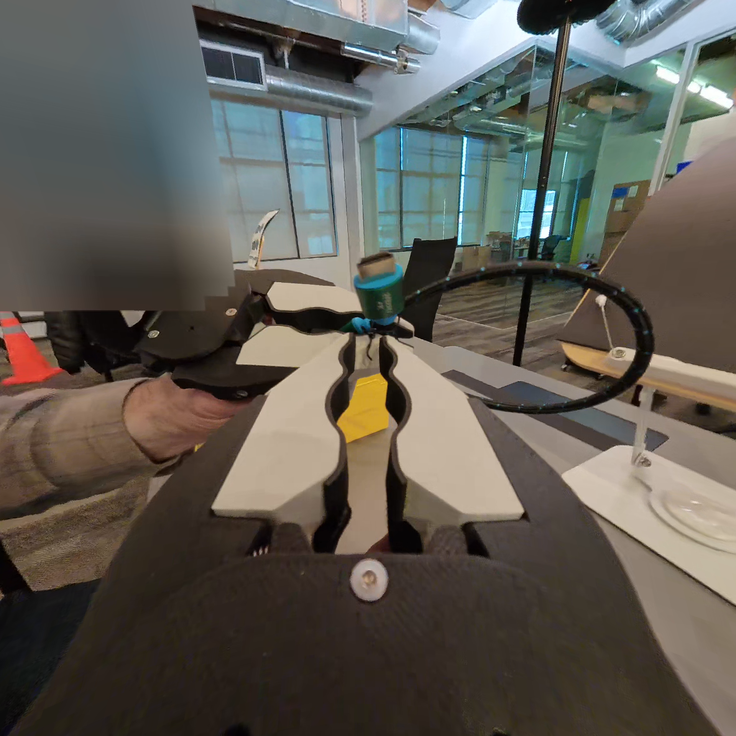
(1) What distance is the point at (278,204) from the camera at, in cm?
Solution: Approx. 472.0 cm.
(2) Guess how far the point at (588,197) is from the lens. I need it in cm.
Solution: Approx. 497.7 cm.
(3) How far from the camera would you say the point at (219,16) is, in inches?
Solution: Approx. 116.9 in.
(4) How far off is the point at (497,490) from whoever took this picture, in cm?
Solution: Approx. 6.8 cm.
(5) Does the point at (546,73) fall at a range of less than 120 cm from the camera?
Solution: Nope.
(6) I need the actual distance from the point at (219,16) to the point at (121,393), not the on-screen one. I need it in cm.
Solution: Approx. 454.1 cm.
